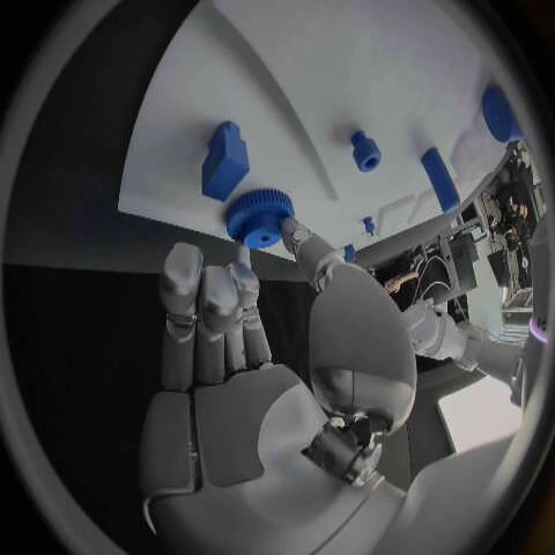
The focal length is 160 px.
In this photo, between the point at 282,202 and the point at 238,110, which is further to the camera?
the point at 282,202

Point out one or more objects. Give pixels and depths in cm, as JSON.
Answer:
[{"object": "blue block", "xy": [222, 160], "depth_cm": 5.1}]

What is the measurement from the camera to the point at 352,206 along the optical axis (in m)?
0.15

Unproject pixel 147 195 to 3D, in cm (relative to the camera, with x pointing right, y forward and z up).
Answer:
(-8.4, 7.9, 4.3)

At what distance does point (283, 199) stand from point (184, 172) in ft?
0.23

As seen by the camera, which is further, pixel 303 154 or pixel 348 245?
pixel 348 245

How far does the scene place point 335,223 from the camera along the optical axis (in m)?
0.19

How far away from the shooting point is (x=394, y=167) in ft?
0.29

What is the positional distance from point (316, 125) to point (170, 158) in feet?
0.25

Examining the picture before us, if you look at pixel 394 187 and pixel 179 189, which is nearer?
pixel 179 189

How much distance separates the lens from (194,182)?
8.6 centimetres

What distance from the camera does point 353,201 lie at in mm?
142

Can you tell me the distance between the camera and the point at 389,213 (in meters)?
0.17

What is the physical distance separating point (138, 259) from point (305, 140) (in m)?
0.21

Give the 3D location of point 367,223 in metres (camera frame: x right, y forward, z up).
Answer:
(0.128, 0.185, 0.058)

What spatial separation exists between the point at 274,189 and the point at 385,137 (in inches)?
3.20

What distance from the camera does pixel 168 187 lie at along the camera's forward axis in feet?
0.27

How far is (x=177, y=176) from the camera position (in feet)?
0.25
